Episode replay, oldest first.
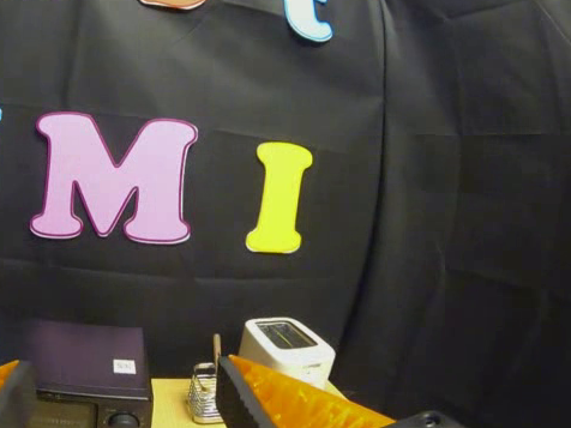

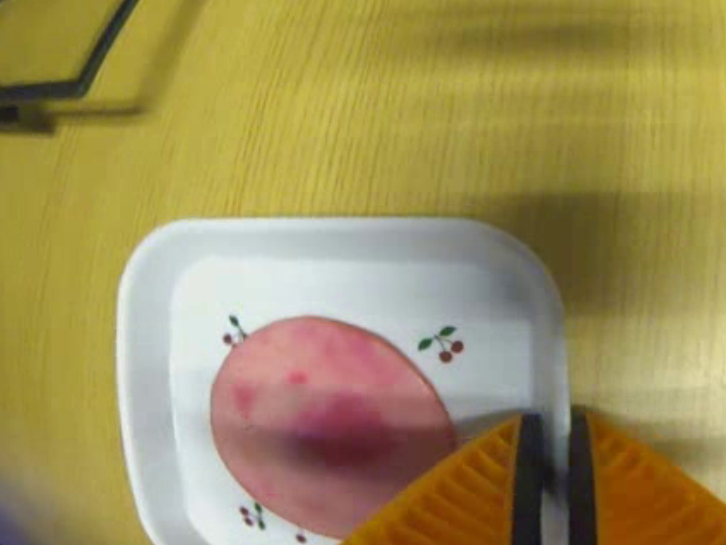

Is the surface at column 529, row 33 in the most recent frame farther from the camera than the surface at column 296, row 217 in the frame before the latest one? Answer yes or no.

no

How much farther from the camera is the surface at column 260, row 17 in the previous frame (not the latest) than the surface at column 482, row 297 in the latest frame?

748 mm

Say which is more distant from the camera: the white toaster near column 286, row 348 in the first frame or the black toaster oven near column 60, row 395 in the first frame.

the white toaster

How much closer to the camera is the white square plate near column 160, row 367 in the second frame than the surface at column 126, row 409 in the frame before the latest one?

206 mm

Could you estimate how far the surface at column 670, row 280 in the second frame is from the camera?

138 mm

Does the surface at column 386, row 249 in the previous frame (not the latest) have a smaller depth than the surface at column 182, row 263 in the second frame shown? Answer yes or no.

no

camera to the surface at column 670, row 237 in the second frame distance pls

139 mm

